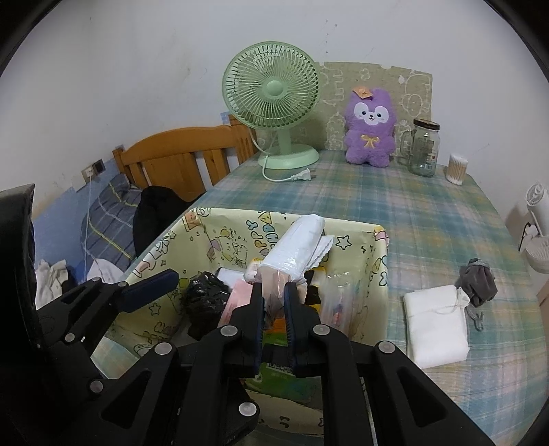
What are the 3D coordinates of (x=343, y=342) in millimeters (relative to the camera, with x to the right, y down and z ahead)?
(27, 40, 70)

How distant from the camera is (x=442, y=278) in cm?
20.8

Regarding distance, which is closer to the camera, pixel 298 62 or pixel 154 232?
pixel 298 62

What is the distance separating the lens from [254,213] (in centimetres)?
19.4

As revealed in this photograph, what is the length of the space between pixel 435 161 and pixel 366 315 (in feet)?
1.648

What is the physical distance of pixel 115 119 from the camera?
0.811 meters

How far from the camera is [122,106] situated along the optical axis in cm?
73.9

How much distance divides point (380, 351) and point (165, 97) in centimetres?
98.2

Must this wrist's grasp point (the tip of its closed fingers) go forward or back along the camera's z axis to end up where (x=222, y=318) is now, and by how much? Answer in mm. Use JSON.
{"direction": "forward", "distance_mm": 38}

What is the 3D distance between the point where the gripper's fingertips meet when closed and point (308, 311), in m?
0.038

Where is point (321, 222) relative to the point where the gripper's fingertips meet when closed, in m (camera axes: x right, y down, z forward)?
(0.038, -0.047, 0.036)

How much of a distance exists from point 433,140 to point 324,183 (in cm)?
31.2

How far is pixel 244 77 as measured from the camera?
350 mm

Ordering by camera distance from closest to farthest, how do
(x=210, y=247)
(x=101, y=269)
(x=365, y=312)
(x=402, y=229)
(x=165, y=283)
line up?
(x=365, y=312) → (x=165, y=283) → (x=210, y=247) → (x=402, y=229) → (x=101, y=269)

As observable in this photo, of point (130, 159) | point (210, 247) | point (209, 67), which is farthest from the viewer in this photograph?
point (130, 159)

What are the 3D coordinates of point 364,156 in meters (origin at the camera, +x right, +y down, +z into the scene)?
(0.231, -0.202, 0.472)

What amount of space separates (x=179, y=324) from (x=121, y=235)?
0.766 m

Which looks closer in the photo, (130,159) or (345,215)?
(345,215)

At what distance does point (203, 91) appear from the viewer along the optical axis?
600 mm

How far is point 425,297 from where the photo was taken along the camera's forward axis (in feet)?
0.567

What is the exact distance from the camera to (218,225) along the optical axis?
218mm

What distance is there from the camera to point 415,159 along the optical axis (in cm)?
41.5

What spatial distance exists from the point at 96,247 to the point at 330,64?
1.108 metres

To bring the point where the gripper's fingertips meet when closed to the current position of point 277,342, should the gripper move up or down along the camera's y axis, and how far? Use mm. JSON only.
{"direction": "down", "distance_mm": 51}

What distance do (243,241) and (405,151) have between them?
0.555 m

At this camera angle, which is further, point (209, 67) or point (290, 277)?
point (209, 67)

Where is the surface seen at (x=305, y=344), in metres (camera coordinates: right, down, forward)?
(0.013, 0.042, 0.074)
